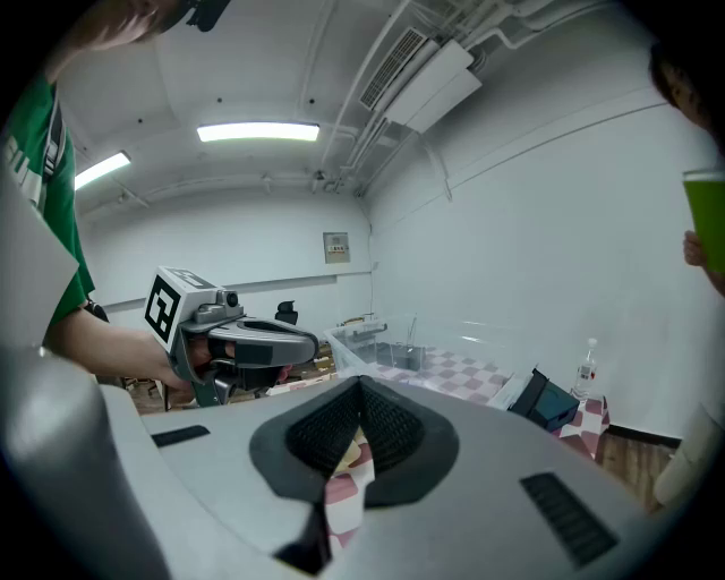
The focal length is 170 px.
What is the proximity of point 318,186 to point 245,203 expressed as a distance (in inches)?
50.32

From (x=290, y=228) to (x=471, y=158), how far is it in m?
2.644

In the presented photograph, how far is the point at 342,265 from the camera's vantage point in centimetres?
296.5

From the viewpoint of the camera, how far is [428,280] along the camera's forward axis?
2.001 meters

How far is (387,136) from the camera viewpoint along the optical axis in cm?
181.0

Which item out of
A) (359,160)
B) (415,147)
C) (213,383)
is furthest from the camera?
(359,160)

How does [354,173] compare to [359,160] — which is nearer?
[359,160]

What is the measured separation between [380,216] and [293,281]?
1.807 metres

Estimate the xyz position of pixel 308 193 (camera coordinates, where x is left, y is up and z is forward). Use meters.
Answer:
(0.932, 1.770, 2.682)

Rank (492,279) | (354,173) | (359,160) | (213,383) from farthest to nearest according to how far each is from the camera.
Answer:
(354,173) → (359,160) → (492,279) → (213,383)

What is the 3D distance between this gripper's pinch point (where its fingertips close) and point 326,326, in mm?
2953

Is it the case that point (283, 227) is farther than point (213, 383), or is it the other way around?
point (283, 227)

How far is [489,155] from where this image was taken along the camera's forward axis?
1061 mm

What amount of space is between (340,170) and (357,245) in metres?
1.310

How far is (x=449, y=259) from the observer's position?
67.25 inches

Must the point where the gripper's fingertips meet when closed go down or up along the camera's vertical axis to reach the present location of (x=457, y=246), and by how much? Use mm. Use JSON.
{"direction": "up", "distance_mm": 541}

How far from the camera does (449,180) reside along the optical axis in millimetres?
1514

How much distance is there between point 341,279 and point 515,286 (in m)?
2.470

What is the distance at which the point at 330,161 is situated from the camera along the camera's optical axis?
2.268 m

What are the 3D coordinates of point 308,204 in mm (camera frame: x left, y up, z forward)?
(918, 1547, 2694)

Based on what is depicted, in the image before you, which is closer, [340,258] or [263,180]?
[263,180]

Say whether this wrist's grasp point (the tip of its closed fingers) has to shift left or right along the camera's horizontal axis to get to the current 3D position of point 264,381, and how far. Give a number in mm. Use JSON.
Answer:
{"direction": "left", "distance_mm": 102}

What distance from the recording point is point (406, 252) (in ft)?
7.529

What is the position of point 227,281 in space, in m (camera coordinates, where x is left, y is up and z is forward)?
(2.098, 0.190, 2.262)

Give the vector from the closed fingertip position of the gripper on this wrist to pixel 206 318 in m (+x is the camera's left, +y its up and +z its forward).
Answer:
(0.149, 0.028, 0.029)

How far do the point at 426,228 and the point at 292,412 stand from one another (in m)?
2.199

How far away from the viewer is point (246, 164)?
186.9 centimetres
